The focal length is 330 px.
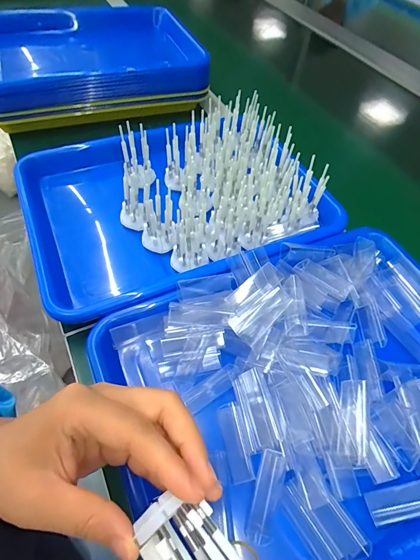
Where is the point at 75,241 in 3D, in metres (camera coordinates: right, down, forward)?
(-0.144, -0.041, 0.352)

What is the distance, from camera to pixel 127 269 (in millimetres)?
343

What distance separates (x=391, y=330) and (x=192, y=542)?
10.03 inches

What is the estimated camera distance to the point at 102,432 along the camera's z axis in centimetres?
16.3

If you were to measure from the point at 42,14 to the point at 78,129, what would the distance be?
154 mm

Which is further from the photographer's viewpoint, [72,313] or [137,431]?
[72,313]

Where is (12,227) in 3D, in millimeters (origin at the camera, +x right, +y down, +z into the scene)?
(-611, -163, 1020)

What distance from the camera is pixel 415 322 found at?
32.6cm

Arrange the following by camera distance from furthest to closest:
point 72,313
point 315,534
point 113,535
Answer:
1. point 72,313
2. point 315,534
3. point 113,535

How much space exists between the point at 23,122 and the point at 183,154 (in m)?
0.213

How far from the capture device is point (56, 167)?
392mm

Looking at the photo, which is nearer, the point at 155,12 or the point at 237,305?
the point at 237,305

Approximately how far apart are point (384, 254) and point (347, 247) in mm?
41

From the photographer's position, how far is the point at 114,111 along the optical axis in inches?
17.98

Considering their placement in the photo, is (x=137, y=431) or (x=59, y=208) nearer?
(x=137, y=431)

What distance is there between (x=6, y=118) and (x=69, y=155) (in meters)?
0.098

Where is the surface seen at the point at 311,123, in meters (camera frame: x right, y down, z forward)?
(0.534, -0.827, 1.740)

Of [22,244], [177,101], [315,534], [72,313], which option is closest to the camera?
[315,534]

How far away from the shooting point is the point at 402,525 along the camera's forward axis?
226mm

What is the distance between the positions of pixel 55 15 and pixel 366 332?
57.0cm

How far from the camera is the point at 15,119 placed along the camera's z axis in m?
0.411

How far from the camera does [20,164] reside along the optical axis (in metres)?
0.368

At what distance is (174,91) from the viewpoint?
487 mm
